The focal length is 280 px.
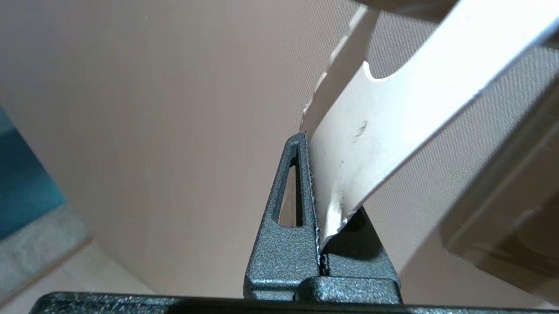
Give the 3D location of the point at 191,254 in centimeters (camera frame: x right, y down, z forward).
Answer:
(-16.0, 17.4, 50.7)

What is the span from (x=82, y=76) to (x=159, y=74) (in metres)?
0.164

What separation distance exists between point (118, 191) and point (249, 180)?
37.3cm

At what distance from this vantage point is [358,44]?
152 millimetres

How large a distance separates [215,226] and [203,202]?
0.044 meters

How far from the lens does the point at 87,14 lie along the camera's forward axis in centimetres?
27.1

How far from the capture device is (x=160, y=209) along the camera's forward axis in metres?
0.462

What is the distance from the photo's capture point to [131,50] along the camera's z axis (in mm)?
266

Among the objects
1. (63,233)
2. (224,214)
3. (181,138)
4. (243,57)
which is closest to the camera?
(243,57)

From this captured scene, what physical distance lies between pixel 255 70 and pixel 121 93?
20.4cm

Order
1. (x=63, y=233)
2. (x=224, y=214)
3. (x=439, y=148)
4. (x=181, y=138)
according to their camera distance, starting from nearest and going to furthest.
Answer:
1. (x=439, y=148)
2. (x=181, y=138)
3. (x=224, y=214)
4. (x=63, y=233)

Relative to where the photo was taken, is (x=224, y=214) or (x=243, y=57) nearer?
(x=243, y=57)

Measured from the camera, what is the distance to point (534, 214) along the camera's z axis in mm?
147

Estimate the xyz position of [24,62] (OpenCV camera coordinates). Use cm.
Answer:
(-39.3, -14.8, 43.3)

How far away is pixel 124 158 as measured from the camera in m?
0.425

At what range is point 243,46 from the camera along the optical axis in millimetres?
194

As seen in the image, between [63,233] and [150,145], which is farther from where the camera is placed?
[63,233]

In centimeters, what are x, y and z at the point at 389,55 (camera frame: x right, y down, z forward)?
(5.7, -5.4, 14.7)

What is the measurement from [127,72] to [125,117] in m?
0.081

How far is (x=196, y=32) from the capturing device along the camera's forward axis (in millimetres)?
209

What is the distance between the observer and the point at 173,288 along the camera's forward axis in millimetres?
728

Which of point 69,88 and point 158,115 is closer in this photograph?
point 158,115

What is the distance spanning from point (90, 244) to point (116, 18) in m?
1.063
